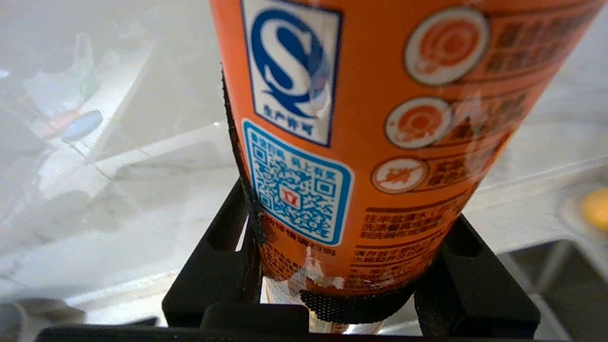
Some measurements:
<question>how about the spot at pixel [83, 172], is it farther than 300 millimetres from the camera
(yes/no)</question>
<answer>Yes.</answer>
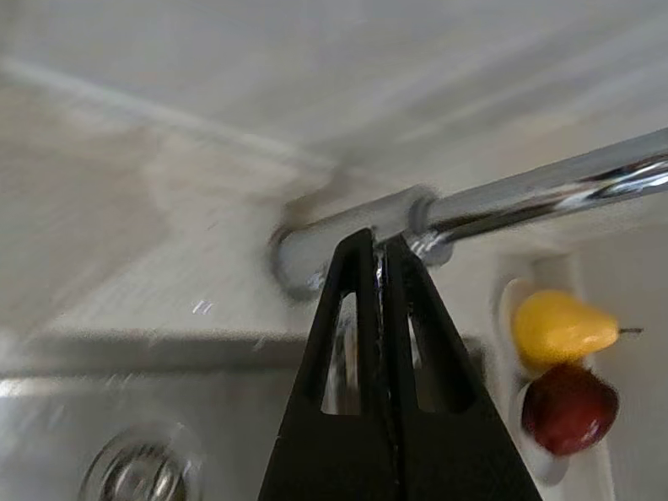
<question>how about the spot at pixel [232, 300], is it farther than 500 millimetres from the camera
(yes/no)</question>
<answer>No.</answer>
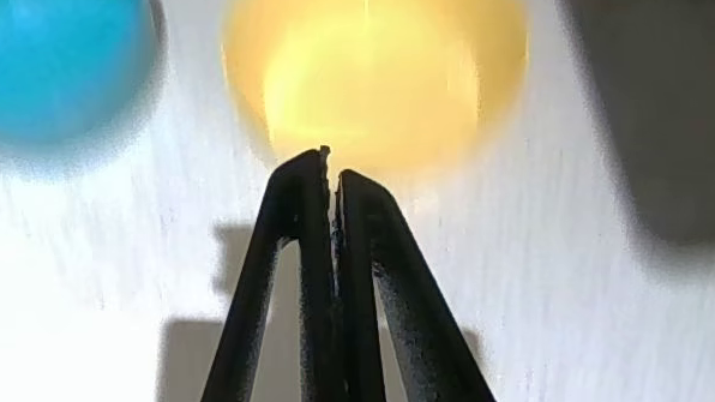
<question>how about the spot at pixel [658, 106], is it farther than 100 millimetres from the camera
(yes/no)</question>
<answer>Yes.</answer>
